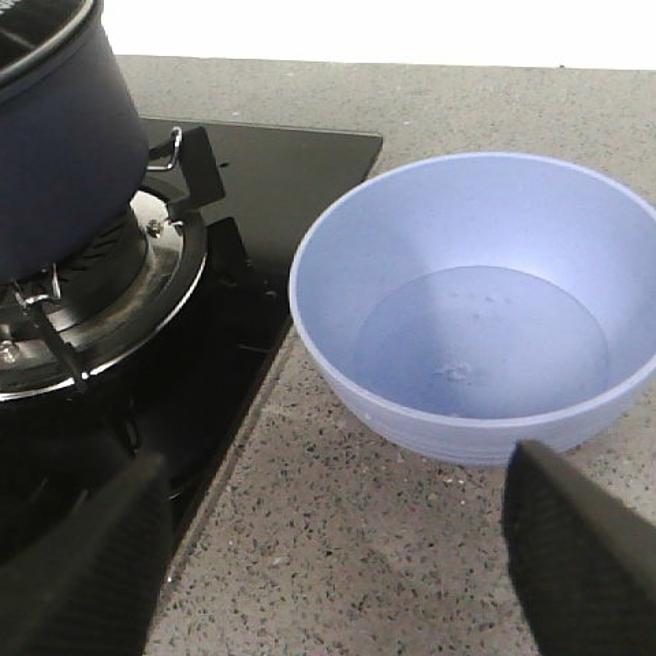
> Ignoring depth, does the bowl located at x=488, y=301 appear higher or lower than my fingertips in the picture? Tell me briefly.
The bowl located at x=488, y=301 is higher in the picture.
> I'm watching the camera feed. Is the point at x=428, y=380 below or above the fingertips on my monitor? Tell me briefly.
In the photo, the point at x=428, y=380 is above the fingertips.
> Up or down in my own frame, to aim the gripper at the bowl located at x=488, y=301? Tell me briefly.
Shift down.
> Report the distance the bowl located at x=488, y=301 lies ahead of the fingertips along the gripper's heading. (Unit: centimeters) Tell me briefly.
The bowl located at x=488, y=301: 19.8 centimetres.
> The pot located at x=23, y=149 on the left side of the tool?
Yes.
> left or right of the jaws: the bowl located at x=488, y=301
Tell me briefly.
Right!
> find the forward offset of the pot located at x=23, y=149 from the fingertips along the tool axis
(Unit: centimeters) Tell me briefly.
I'd say 17.3 centimetres.
